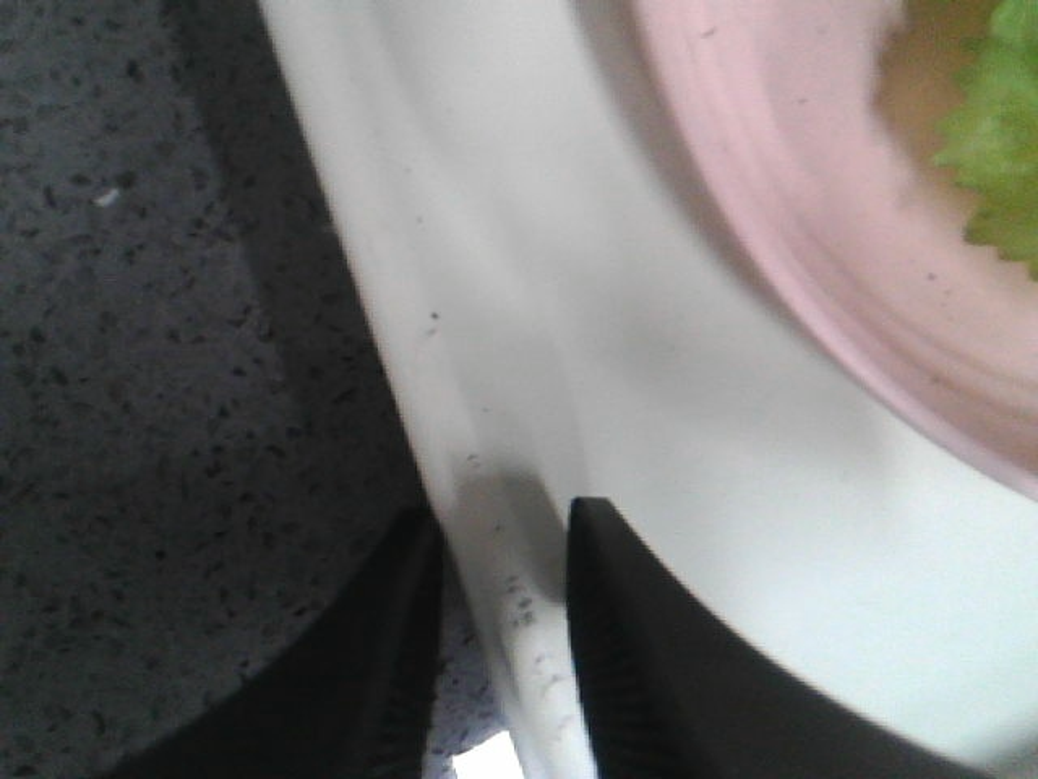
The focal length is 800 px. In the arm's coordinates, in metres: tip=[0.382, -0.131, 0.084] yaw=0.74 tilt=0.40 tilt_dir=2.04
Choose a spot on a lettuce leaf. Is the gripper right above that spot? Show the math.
Lettuce leaf: at (990, 133)
Going straight down, the gripper lands at: (498, 550)
Error right in the image ≈ 0.071 m
Error up in the image ≈ 0.065 m
Image right, in the arm's axes = (cos(yaw), sin(yaw)) = (cos(0.74), sin(0.74)) = (0.738, 0.674)
Image up, in the arm's axes = (-sin(yaw), cos(yaw)) = (-0.674, 0.738)
Move = error right · image right + error up · image up = 0.071 · (0.738, 0.674) + 0.065 · (-0.674, 0.738) = (0.009, 0.096) m
Goal = tip + move = (0.382, -0.131) + (0.009, 0.096) = (0.391, -0.035) m
Distance to move = √(0.009² + 0.096²) = 0.096 m
Lined up (within 0.02 m)? 0.096 ≥ 0.02, so no
